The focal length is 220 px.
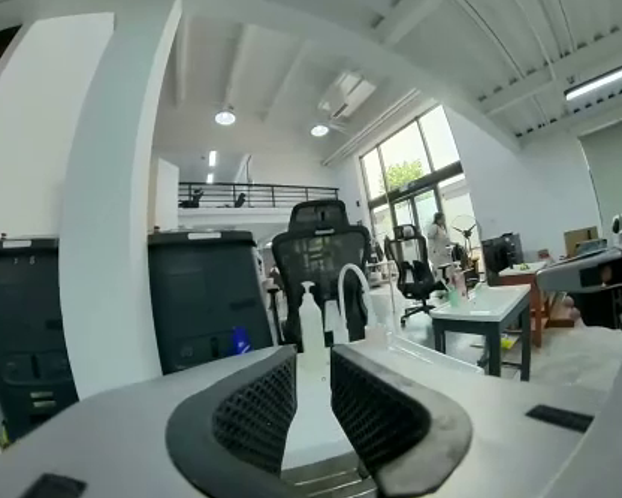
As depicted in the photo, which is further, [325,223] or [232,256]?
[325,223]

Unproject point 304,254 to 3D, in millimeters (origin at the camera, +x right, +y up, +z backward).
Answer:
(-35, -31, -1160)

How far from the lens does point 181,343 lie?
0.81 m

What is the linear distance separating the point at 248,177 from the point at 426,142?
5.20 m

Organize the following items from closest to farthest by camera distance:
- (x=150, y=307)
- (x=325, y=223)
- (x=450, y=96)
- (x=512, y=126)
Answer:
(x=150, y=307) → (x=325, y=223) → (x=450, y=96) → (x=512, y=126)

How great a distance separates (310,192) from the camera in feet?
24.29

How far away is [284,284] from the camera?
1.18m

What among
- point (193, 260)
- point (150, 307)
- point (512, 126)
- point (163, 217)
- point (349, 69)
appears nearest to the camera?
point (150, 307)

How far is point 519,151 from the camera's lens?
3.34 m

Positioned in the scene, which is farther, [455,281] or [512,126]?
[512,126]

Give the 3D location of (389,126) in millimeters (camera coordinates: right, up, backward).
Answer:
(2372, 3699, -6052)

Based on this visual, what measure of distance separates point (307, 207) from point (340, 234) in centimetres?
22.1

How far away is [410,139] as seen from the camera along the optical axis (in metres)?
5.72

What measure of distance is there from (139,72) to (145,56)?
9.0 cm

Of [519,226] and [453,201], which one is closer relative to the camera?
[519,226]

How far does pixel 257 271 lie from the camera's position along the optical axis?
1065 millimetres

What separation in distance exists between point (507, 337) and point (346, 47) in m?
2.48

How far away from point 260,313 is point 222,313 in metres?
0.18

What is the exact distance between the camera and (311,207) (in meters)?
1.14

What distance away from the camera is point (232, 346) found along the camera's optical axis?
0.92m

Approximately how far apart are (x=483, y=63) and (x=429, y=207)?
4.11 m

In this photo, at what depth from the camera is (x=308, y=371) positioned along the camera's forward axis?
750mm

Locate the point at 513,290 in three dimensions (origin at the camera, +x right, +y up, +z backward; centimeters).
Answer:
(135.5, -30.1, -120.2)
